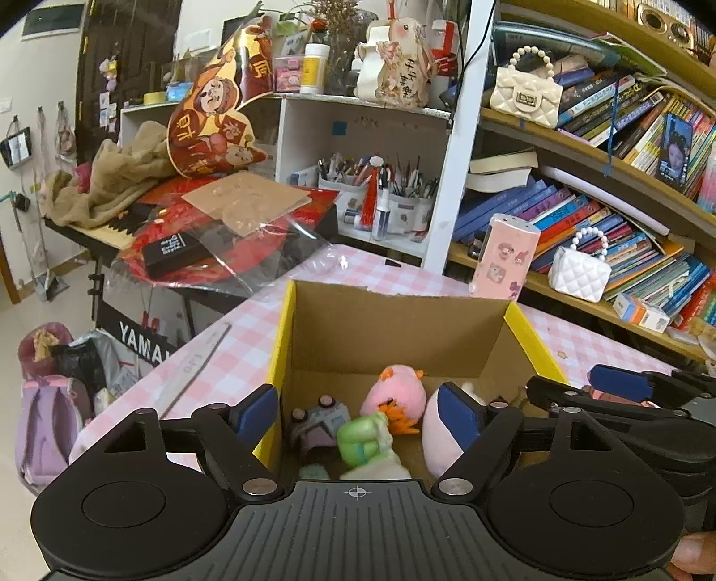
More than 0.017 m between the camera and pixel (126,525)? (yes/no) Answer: Yes.
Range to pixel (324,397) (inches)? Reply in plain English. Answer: Measured from the camera, pixel (324,397) is 11.5 in away.
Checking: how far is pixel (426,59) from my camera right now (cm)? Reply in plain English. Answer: From where the picture was taken, pixel (426,59) is about 48.8 cm away.
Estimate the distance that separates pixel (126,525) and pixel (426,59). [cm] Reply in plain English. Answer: distance from pixel (126,525) to pixel (426,59) is roughly 69.6 cm
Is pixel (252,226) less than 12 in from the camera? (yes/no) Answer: No.
